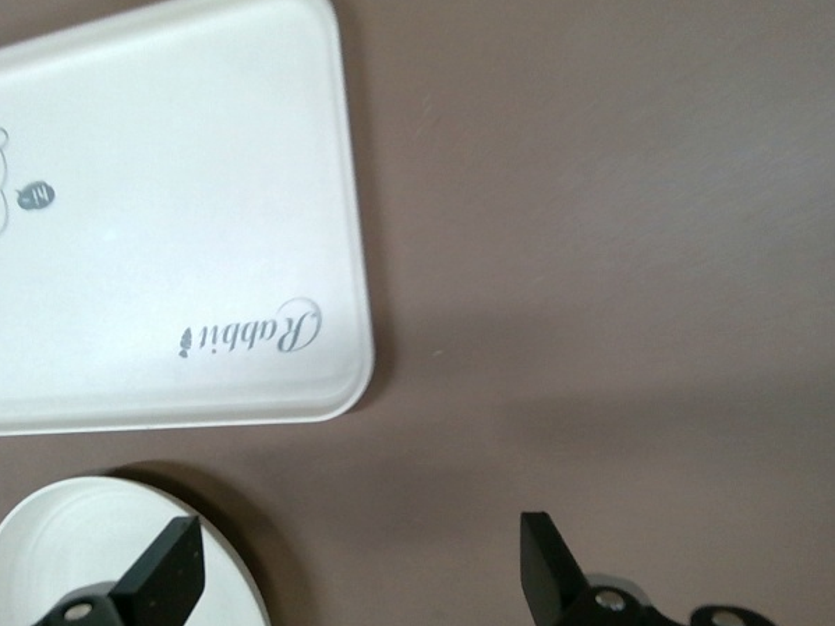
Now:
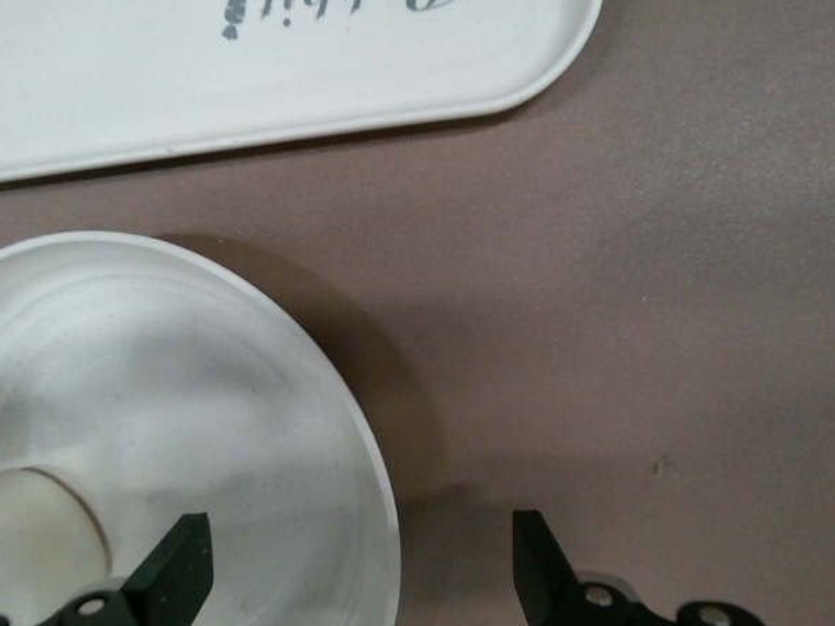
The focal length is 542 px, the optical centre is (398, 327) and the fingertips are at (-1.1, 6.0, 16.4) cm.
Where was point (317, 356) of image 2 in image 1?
[233, 561]
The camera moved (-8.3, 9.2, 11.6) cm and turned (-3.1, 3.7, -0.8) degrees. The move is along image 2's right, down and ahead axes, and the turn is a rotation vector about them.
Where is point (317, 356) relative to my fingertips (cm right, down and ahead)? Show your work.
Match in image 1: (233, 561)
Lens distortion: small
Corrected for the turn = (233, 561) rotated by (3.1, -3.7, 0.8) degrees = (195, 529)
Shift in y = 529 - 356 = 173 px
Pixels from centre = 529 - 327 = 202 px
Depth = (focal length * move down - pixels from centre * move ahead) / shift = (542 * 9.2 - 202 * 11.6) / 173 = (4986.4 - 2343.2) / 173 = 2643.2 / 173 = 15.3 cm
Right of the camera = (x - centre x) * depth / focal length = (317 - 398) * 15.3 / 542 = -2.3 cm
Down from the camera = (y - centre y) * depth / focal length = (356 - 327) * 15.3 / 542 = 0.8 cm
From the fingertips = (right, down, depth) - fingertips = (-2.3, 0.8, 15.3) - (-1.1, 6.0, 16.4) = (-1.2, -5.2, -1.1) cm
If I closed now, would that point be between the fingertips? no
